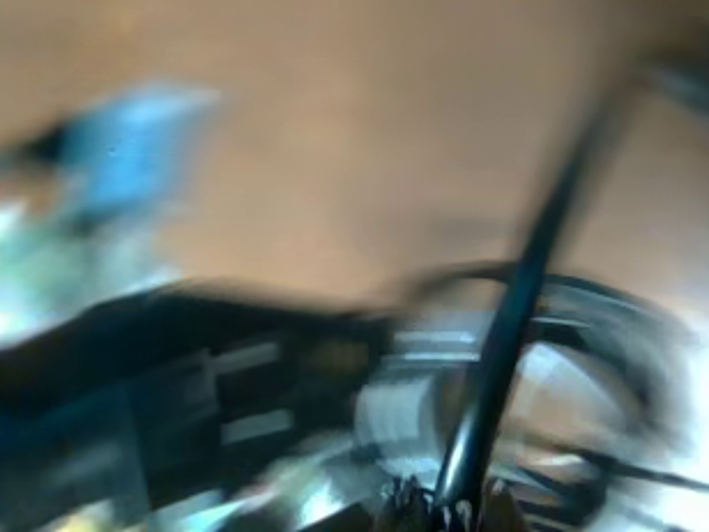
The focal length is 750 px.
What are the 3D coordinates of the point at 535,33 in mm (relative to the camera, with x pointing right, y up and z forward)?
(96, 123, 390)

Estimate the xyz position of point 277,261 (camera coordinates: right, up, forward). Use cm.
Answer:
(-6.2, 0.4, 63.3)

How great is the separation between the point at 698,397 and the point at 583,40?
186 mm

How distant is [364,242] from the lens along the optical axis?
0.54 m

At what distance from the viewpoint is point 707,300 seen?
1.100ft

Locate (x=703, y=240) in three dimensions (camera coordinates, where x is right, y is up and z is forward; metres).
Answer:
(0.163, 0.012, 0.333)

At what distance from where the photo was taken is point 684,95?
329 mm

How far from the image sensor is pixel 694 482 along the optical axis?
35.6cm

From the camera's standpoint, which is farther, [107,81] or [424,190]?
[107,81]

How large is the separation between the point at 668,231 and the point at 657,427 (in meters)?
0.10

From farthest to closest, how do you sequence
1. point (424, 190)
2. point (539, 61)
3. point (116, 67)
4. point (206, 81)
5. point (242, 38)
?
1. point (116, 67)
2. point (206, 81)
3. point (242, 38)
4. point (424, 190)
5. point (539, 61)

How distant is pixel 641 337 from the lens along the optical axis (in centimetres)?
36.6

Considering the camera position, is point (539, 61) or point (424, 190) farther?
point (424, 190)

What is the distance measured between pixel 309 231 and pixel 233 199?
0.12 meters

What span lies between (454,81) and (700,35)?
155 millimetres

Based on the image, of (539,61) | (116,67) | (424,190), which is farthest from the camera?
(116,67)

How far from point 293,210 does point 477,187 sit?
20.0cm

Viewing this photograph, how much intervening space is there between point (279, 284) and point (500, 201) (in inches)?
10.30

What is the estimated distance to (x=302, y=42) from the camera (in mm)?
556

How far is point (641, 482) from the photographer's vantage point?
0.38 meters

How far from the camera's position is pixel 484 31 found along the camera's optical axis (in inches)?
16.45

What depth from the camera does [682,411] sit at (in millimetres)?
355
